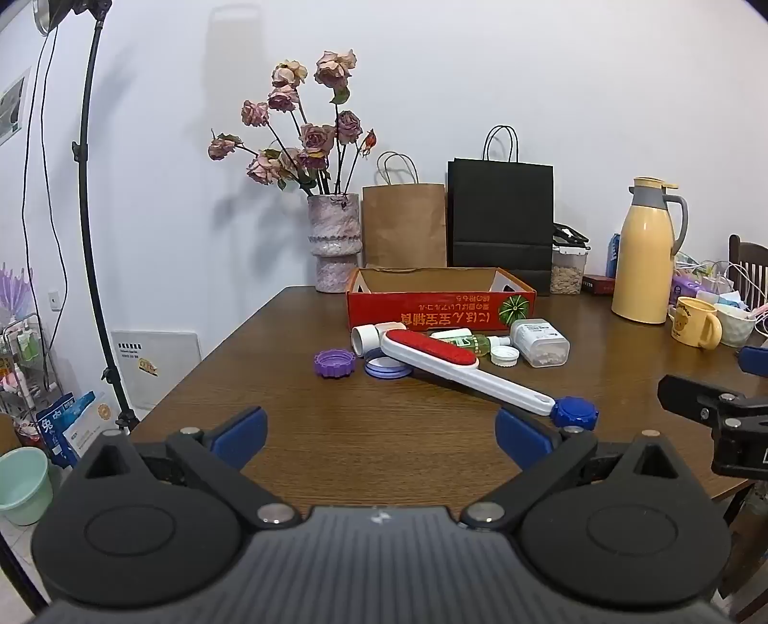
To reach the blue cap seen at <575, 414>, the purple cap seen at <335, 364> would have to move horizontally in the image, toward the right.
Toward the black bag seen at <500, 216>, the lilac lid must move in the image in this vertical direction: up.
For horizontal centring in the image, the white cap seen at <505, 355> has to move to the left.
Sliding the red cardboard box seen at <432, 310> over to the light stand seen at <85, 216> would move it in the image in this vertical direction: up.
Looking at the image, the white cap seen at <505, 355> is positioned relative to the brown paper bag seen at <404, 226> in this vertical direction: down.
